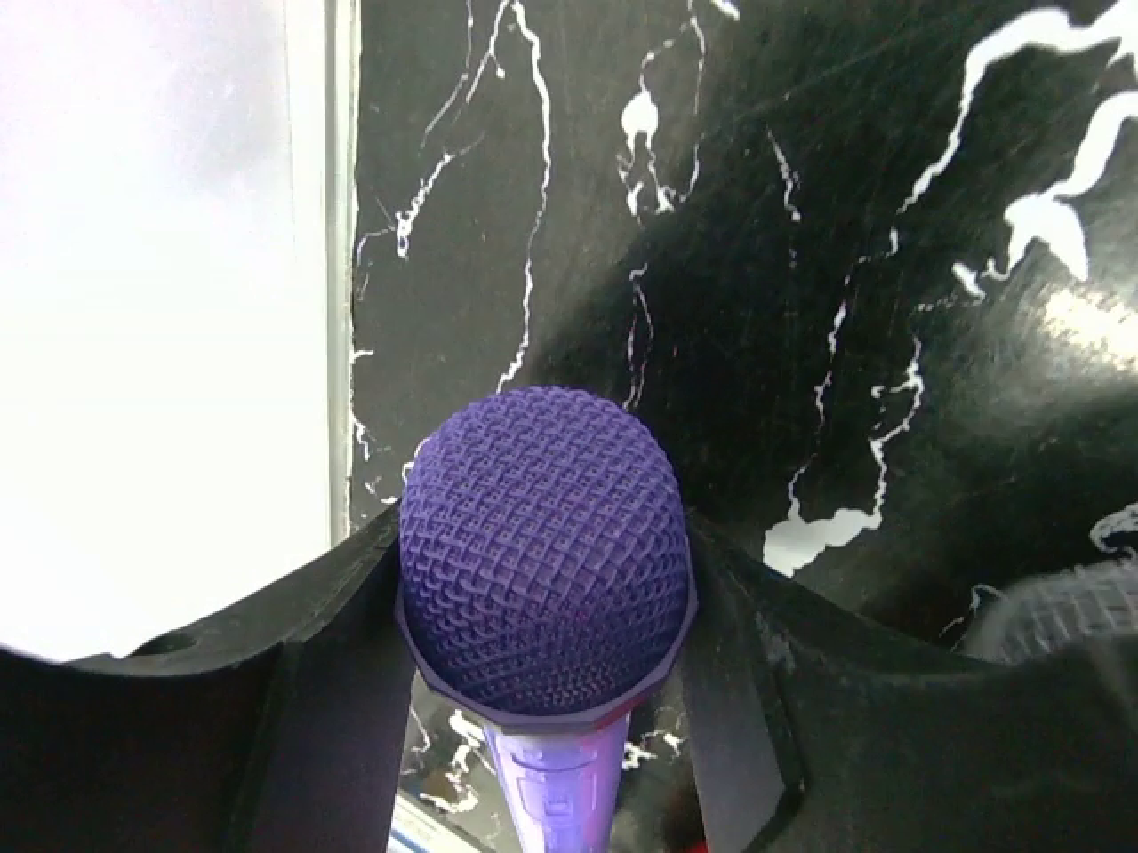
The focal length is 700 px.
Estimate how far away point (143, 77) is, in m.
0.14
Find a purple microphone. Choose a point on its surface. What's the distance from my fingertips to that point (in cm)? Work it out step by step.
Where the fingertips would meet: pixel (547, 517), depth: about 14.9 cm
Purple microphone: pixel (546, 605), depth: about 10.0 cm
Ahead = object depth - fingertip depth = 10.0 - 14.9 = -4.9 cm
Right of the fingertips: about 0.1 cm
Down from the fingertips: about 0.7 cm
Straight-line distance = sqrt(ahead^2 + right^2 + down^2) = sqrt((-4.9)^2 + 0.1^2 + 0.7^2) = 5.0 cm
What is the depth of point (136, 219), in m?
0.16
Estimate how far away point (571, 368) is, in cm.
14.0
